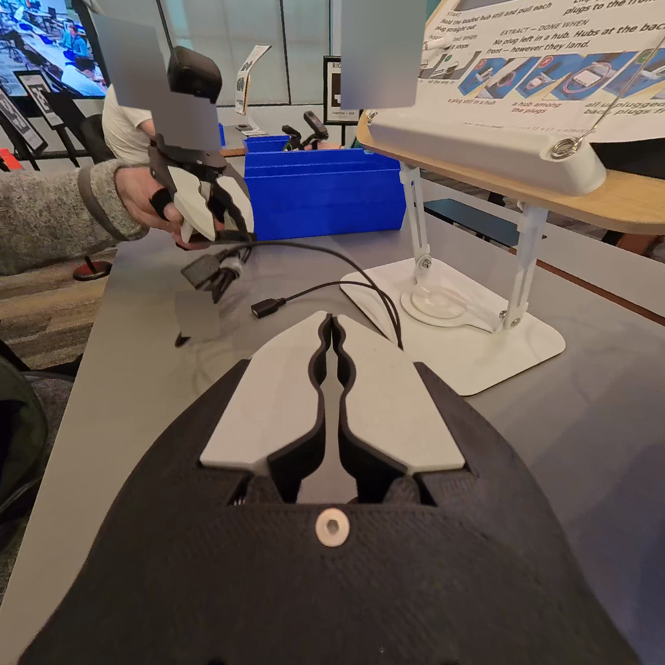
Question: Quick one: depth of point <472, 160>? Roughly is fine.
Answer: 19cm

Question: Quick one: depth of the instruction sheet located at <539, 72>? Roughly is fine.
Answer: 18cm

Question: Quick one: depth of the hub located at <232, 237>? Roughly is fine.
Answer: 27cm

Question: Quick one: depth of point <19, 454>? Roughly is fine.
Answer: 26cm

